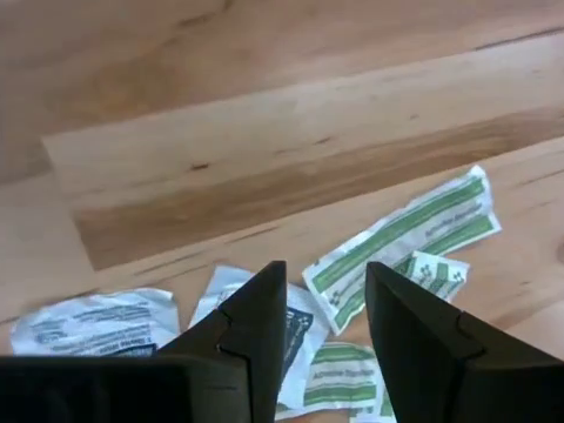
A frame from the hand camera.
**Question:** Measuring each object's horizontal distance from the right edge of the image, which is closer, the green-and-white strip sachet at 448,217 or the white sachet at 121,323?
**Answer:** the green-and-white strip sachet

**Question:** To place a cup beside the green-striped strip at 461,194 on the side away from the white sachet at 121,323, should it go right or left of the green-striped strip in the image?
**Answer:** right

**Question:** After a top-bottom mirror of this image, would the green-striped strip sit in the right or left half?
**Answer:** right

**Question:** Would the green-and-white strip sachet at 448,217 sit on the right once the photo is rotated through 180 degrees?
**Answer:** no

